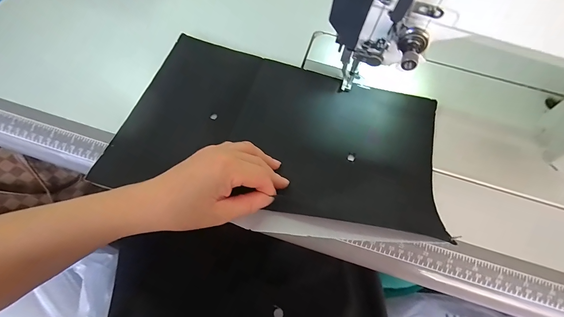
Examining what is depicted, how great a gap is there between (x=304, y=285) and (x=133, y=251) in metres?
0.307

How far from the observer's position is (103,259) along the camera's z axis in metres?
0.489

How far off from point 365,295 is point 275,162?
25.9cm

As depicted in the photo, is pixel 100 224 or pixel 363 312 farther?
pixel 363 312

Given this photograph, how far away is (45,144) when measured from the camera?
1.031ft

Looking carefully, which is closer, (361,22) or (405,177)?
(361,22)

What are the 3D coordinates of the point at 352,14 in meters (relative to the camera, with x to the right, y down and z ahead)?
(0.064, -0.131, 0.246)

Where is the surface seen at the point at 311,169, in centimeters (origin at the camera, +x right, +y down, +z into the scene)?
(3.3, 1.3, 30.9)

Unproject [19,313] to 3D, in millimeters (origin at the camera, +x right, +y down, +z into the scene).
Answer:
(-479, 283, 495)

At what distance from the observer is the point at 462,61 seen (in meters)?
0.450

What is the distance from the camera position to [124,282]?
454 mm

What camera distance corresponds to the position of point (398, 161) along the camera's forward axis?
0.316m

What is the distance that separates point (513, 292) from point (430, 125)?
0.195 meters

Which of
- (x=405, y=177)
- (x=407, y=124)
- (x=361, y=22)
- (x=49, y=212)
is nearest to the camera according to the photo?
(x=49, y=212)

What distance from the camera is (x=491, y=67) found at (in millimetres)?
431

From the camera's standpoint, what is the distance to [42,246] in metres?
0.211

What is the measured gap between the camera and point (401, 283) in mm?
499

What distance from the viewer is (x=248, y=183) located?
0.800 feet

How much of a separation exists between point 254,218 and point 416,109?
24.8cm

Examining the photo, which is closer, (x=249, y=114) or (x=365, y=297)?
(x=249, y=114)

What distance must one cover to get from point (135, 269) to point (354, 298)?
35.5 centimetres

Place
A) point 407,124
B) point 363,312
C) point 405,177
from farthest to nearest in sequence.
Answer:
point 363,312 → point 407,124 → point 405,177
